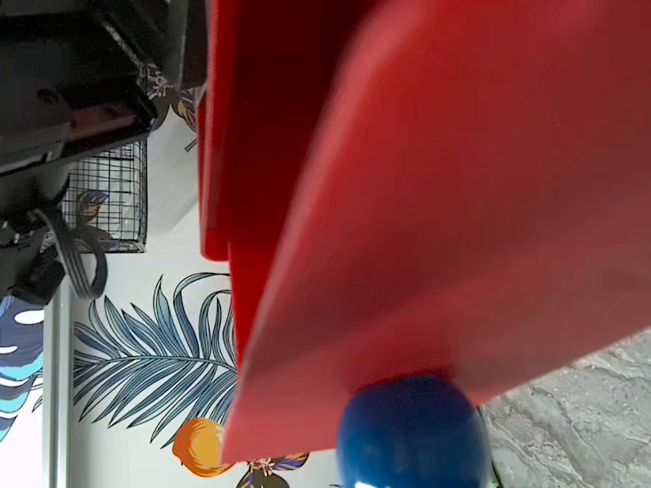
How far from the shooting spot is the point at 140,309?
658 millimetres

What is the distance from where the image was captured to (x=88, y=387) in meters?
0.629

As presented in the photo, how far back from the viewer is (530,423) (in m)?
0.346

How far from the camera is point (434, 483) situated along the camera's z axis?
0.089m

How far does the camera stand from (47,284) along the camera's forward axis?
27.8 cm

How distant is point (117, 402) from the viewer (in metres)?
0.636

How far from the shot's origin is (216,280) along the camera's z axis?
27.18 inches

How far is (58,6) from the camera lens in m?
0.190

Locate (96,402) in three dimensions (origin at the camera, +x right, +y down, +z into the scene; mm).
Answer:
(-298, 191, 629)

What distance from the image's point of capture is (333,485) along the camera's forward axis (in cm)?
70.1

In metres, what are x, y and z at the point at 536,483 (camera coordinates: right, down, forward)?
(0.141, 0.150, 0.341)
